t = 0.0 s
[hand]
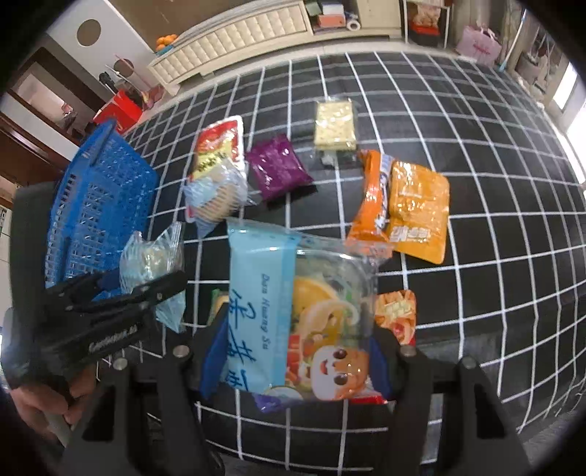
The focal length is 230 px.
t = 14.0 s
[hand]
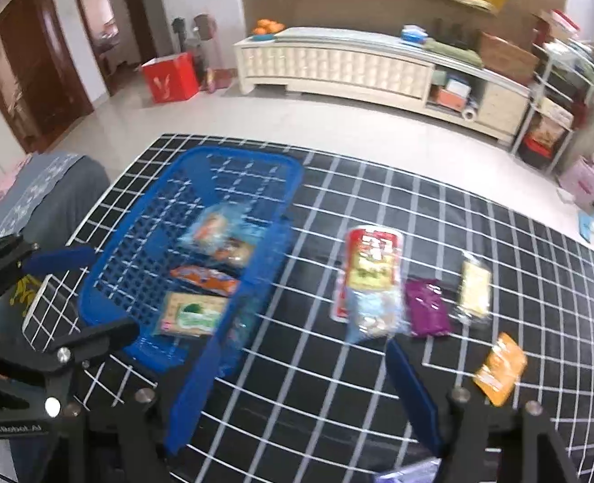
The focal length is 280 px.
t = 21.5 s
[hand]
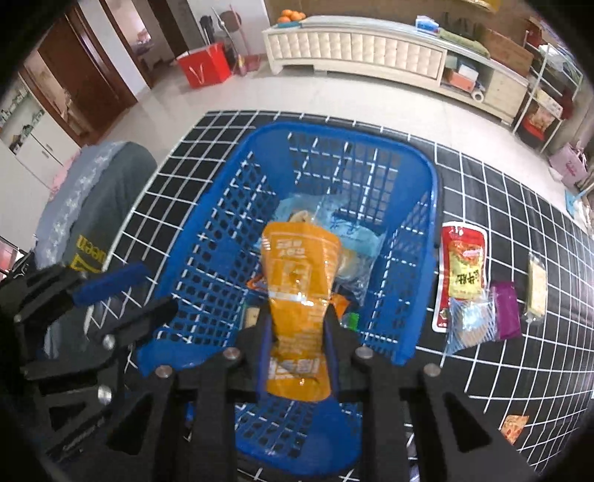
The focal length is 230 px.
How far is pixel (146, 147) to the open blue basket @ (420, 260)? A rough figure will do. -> Approximately 1784 mm.
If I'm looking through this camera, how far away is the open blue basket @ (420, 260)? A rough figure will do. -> Approximately 132 mm.
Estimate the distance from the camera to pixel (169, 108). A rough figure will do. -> Approximately 1408 mm.
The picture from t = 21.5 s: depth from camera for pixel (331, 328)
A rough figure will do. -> Approximately 95 mm.
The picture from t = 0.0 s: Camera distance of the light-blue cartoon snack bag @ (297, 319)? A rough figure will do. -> Approximately 91 mm.
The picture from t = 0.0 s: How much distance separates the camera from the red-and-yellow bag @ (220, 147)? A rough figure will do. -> Approximately 252 mm.
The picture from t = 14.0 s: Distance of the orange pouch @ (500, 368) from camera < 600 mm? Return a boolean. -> True
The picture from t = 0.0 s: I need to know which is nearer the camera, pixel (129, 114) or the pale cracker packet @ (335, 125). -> The pale cracker packet @ (335, 125).
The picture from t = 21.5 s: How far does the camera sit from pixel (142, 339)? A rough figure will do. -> Approximately 89 mm.
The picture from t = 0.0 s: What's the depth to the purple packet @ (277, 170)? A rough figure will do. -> Approximately 223 mm.
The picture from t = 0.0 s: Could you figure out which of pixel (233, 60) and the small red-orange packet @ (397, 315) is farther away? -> Pixel (233, 60).
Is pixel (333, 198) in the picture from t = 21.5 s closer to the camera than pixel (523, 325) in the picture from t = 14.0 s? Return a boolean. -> True
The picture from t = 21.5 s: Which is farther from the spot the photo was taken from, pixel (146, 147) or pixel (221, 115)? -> Pixel (146, 147).
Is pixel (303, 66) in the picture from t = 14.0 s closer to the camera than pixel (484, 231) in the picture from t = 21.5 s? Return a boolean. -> False
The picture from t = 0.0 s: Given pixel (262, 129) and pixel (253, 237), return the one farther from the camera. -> Pixel (262, 129).
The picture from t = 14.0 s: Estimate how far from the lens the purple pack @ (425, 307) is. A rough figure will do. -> Approximately 319 mm.
